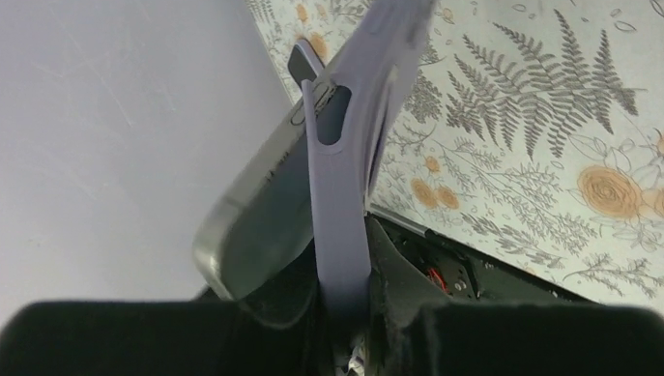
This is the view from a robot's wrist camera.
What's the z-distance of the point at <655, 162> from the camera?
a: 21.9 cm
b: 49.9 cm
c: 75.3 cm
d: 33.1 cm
a
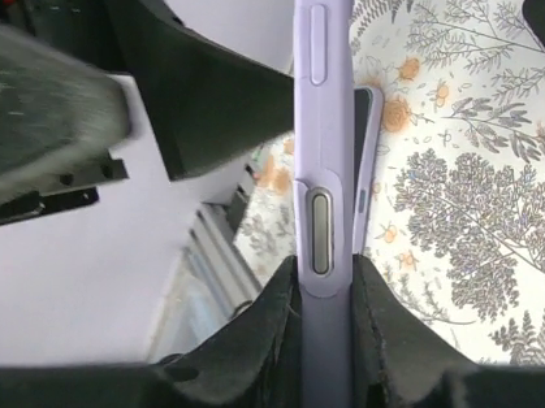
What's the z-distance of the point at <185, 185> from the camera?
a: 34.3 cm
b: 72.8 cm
b
